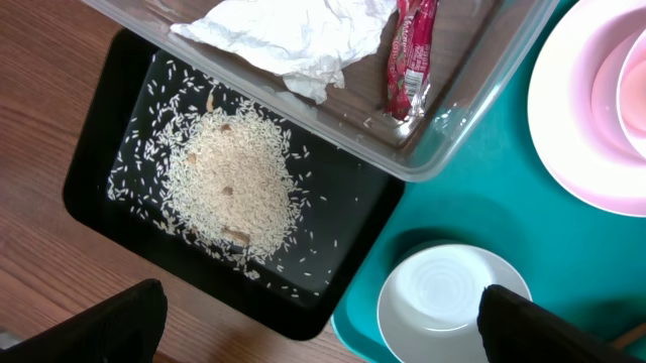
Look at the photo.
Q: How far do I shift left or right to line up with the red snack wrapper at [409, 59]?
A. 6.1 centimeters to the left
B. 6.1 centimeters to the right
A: B
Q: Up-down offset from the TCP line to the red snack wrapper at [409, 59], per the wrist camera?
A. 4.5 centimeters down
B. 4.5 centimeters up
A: B
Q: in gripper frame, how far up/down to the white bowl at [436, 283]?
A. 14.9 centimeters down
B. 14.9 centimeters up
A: A
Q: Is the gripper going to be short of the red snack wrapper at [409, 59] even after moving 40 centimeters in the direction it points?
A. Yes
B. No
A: B
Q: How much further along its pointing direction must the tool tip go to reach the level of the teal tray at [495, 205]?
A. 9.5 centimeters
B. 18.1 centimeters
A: B
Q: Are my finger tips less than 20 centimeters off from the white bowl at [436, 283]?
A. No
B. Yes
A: A
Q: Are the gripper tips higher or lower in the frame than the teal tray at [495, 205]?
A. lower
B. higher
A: A
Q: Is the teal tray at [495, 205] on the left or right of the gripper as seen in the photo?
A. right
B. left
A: A
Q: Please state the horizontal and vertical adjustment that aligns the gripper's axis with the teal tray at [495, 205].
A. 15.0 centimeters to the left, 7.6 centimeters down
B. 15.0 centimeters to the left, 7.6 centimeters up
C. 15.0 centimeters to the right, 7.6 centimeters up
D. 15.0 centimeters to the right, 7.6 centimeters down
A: D
